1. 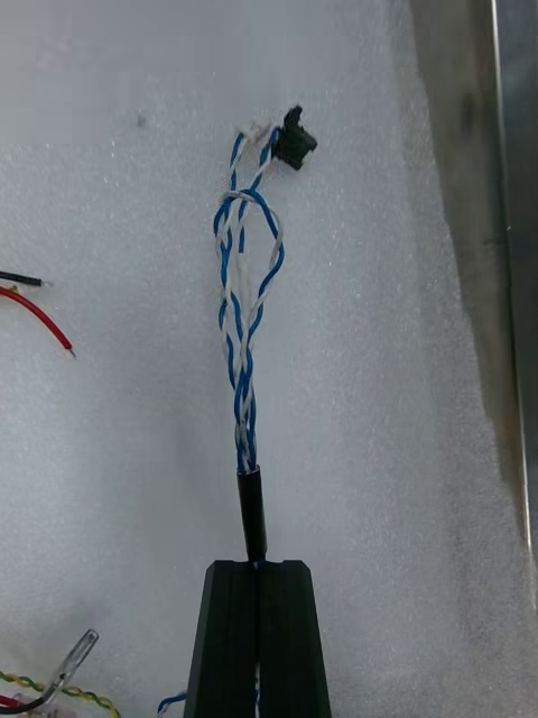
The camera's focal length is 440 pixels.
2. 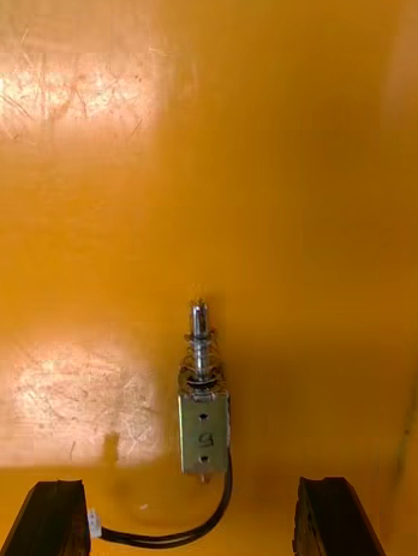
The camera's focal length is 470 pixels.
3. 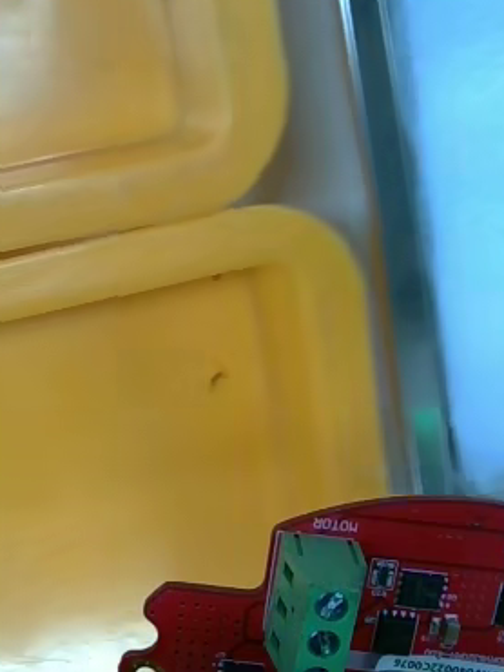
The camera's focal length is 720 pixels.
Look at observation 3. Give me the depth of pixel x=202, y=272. It's 22.9 cm away.
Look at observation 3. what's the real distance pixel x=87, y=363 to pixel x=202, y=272 Straight line: 5.2 cm.
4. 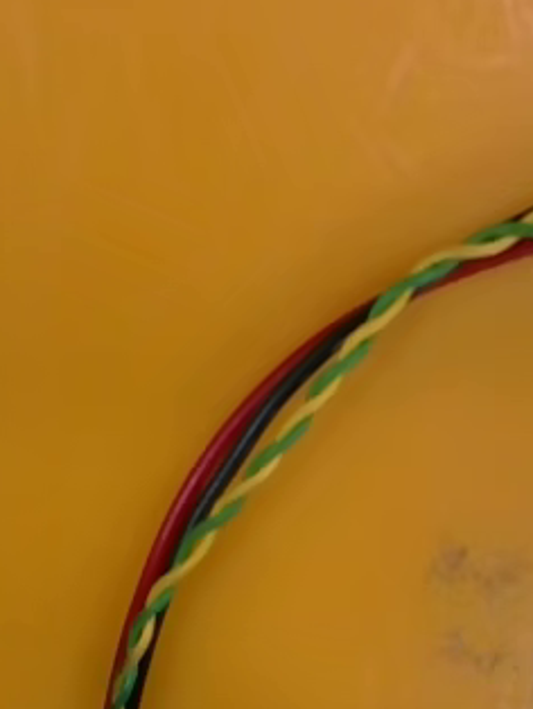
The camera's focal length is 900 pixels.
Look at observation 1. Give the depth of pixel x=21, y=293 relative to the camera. About 12.0 cm.
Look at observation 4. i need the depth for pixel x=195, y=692 Roughly 9.5 cm.
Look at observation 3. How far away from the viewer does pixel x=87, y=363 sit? 24.3 cm or so.
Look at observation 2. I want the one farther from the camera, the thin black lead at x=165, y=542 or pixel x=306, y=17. The thin black lead at x=165, y=542, by depth.
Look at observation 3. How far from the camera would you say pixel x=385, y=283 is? 25.0 cm, roughly.
